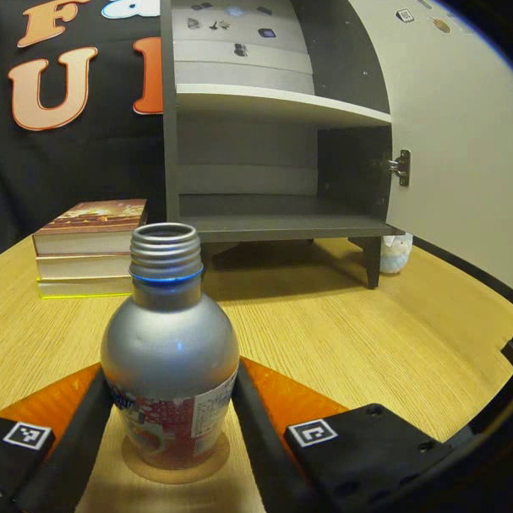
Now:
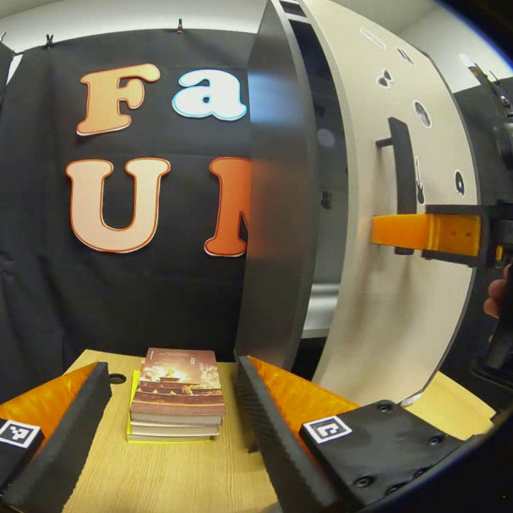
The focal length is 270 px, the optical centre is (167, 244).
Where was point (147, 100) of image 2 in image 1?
[79, 14]
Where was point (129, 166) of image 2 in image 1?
[62, 58]
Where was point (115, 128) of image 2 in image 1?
[50, 36]
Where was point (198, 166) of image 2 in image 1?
[124, 48]
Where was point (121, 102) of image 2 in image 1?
[56, 19]
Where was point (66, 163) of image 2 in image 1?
[8, 70]
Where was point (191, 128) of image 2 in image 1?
[118, 26]
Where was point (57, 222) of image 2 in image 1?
[1, 119]
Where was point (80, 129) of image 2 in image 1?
[20, 43]
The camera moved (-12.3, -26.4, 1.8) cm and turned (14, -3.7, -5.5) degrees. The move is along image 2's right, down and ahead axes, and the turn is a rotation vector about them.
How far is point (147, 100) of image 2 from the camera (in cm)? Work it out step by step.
In image 1: (79, 14)
Lens distortion: too large to triangulate
Depth ~ 76.2 cm
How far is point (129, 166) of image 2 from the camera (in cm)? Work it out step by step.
In image 1: (62, 58)
Lens distortion: too large to triangulate
Depth ~ 76.2 cm
